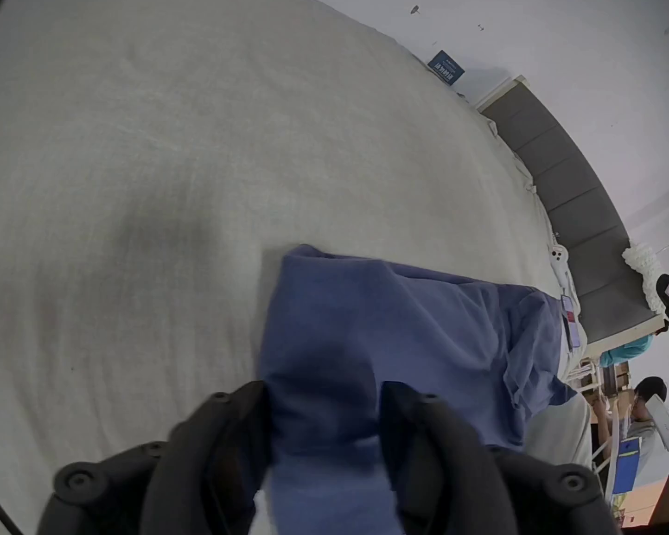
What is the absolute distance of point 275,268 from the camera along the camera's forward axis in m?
0.134

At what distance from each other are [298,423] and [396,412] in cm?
4.9

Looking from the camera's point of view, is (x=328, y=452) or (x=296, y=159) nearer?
(x=328, y=452)

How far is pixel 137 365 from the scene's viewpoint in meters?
0.080

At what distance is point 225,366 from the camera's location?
102 millimetres

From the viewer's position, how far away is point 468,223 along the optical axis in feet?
1.021

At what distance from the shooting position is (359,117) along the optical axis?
9.81 inches

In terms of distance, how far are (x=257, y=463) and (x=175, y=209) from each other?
0.122 meters

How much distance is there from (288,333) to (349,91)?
281 millimetres

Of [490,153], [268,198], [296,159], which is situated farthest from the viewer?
[490,153]

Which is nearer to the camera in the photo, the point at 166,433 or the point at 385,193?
the point at 166,433

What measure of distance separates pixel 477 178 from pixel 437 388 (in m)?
0.409

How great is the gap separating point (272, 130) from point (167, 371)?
16.5 centimetres

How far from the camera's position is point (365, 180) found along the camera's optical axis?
0.208 meters

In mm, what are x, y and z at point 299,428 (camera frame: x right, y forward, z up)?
(-17, 111, -78)

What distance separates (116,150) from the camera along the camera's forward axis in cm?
9.9

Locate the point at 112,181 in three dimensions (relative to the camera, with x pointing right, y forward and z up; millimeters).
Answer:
(-109, 95, 43)

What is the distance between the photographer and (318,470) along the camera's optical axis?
106mm

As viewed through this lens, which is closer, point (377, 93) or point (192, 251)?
point (192, 251)

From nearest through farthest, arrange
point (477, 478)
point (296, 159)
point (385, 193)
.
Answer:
point (477, 478) → point (296, 159) → point (385, 193)

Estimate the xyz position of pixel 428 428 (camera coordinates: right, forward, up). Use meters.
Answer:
(0.031, 0.072, -0.052)

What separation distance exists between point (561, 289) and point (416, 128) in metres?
0.701

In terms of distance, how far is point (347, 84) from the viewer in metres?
0.272
